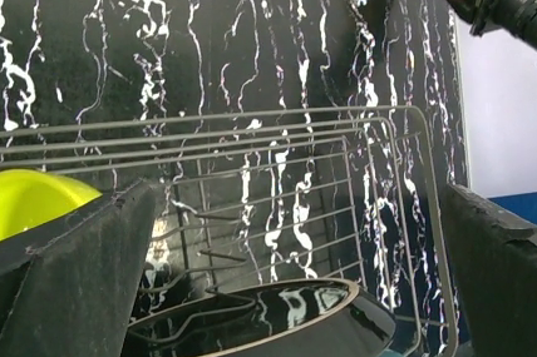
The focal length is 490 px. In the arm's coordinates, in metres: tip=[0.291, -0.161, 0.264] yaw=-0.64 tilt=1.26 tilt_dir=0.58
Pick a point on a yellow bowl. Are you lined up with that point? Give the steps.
Yellow bowl: pixel (11, 201)
Spot straight below the gripper: (20, 216)
Gap right in the image ≈ -0.022 m
Gap up in the image ≈ 0.005 m
Image right, in the arm's axes = (cos(yaw), sin(yaw)) = (cos(-0.64), sin(-0.64)) = (0.802, -0.597)
Image up, in the arm's axes = (-sin(yaw), cos(yaw)) = (0.597, 0.802)
Move = gap right × image right + gap up × image up = -0.022 × (0.802, -0.597) + 0.005 × (0.597, 0.802) = (-0.015, 0.017) m
Target = tip + move = (0.291, -0.161) + (-0.015, 0.017) = (0.276, -0.144) m
Length of the move = √((-0.015)² + 0.017²) = 0.023 m
Lined up (within 0.02 m)? 0.023 ≥ 0.02, so no
